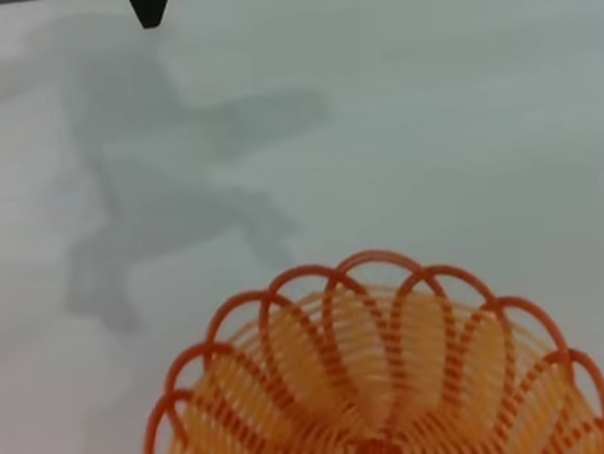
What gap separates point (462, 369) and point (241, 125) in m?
0.262

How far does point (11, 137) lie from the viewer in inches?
22.95

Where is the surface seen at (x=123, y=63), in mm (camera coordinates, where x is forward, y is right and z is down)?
(655, -110, -101)

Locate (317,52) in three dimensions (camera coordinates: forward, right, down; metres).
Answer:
(0.657, 0.010, -0.110)

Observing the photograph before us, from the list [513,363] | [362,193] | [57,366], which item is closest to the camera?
[513,363]

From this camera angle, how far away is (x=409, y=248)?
0.481 meters

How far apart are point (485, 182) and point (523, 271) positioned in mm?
74

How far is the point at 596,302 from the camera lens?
0.441 meters

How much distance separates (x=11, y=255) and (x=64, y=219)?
0.033 m

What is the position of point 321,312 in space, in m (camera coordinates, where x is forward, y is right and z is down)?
(0.376, 0.007, 0.031)

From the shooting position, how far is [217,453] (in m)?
0.330

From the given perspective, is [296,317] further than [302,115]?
No

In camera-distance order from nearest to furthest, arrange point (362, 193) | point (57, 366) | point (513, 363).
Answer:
1. point (513, 363)
2. point (57, 366)
3. point (362, 193)

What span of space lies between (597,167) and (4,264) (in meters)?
0.292

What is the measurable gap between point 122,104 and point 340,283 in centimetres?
27.6

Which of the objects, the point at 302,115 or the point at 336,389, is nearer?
the point at 336,389

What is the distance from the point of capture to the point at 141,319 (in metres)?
0.449

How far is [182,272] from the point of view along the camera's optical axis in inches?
18.65

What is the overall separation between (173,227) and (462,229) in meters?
0.137

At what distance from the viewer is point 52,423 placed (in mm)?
401

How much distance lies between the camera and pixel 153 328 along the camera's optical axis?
443mm

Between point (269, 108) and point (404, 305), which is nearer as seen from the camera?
point (404, 305)

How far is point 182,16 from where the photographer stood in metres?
0.712
